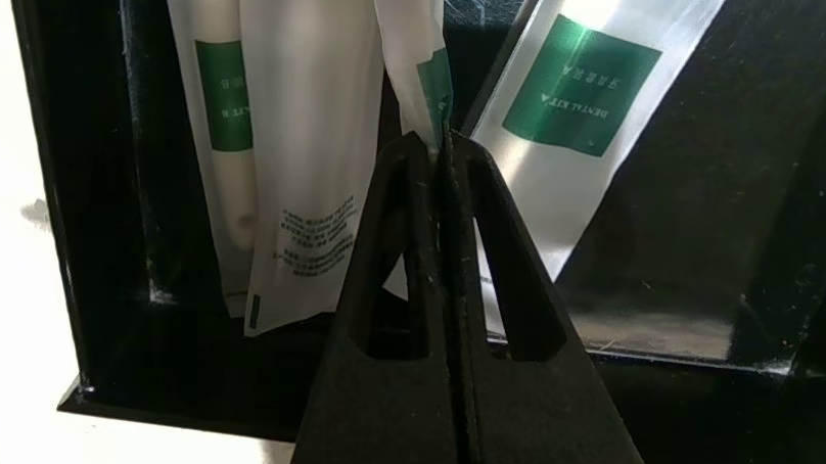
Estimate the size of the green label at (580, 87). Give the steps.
Real size ~ 2.8 cm
Endpoints: (551, 144), (608, 36)
Size in pixels = sqrt((608 - 551)**2 + (144 - 36)**2) = 122 px
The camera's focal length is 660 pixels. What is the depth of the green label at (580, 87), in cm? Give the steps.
Distance = focal length * real size / size in pixels = 660 * 2.8 / 122 = 15.1 cm
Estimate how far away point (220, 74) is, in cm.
15.3
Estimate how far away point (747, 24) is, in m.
0.151
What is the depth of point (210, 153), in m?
0.168
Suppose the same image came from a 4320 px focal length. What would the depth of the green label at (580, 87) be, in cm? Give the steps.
Distance = focal length * real size / size in pixels = 4320 * 2.8 / 122 = 99.1 cm
